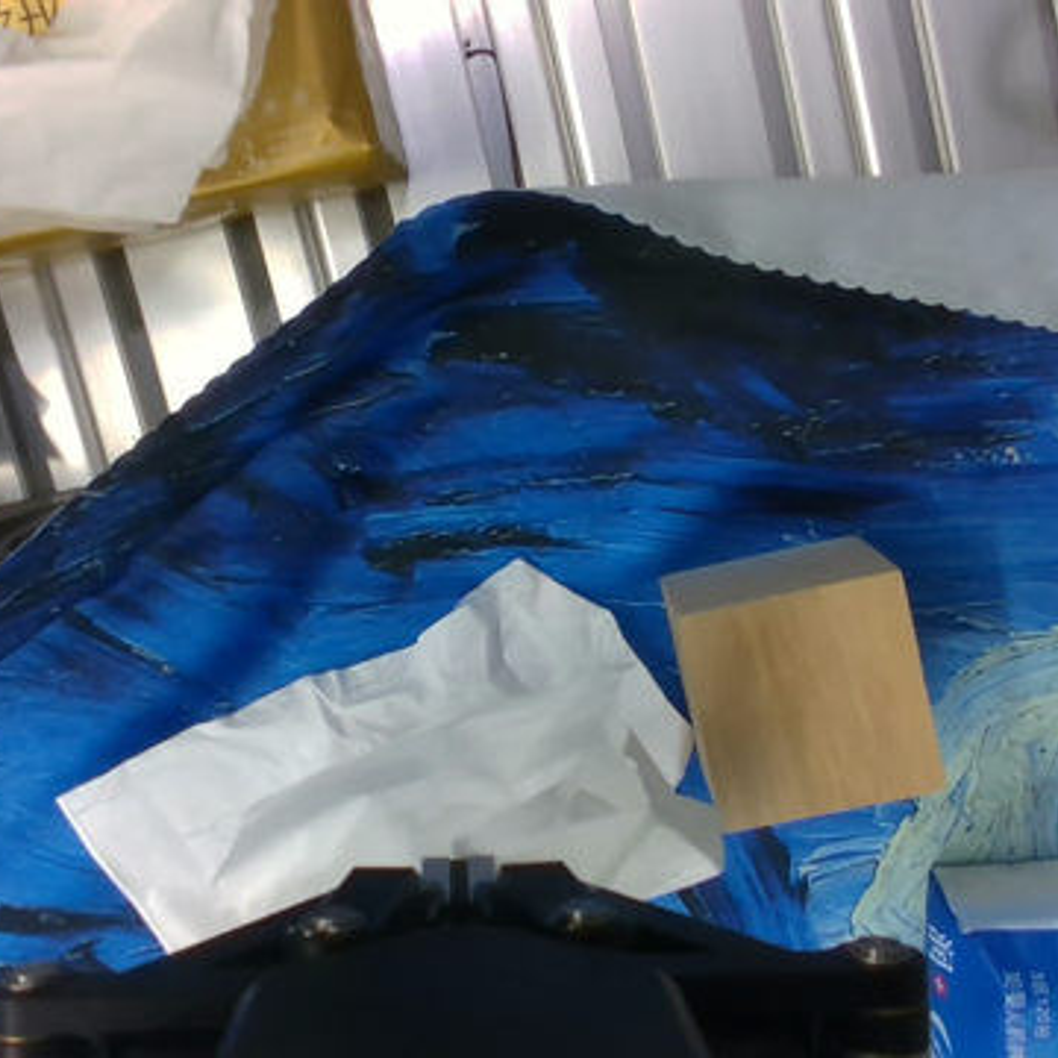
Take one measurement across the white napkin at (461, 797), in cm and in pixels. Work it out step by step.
Real size ≈ 17.2 cm
Edge pixels: (170, 947), (659, 696)
Size in the image = √((659 − 170)² + (947 − 696)²) = 550 px
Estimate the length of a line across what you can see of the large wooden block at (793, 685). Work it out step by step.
Real size ≈ 5.9 cm
Edge pixels: (691, 708), (918, 658)
Size in the image = √((918 − 691)² + (708 − 658)²) = 232 px
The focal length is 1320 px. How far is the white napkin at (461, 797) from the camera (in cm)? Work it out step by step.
Depth = focal length × real size / size in the image = 1320 × 17.2 / 550 = 41.3 cm
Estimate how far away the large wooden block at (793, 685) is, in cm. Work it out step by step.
Depth = focal length × real size / size in the image = 1320 × 5.9 / 232 = 33.6 cm
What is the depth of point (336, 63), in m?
0.331
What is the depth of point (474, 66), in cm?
38.1
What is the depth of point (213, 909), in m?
0.414
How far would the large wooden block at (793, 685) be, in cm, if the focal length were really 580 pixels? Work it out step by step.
Depth = focal length × real size / size in the image = 580 × 5.9 / 232 = 14.8 cm
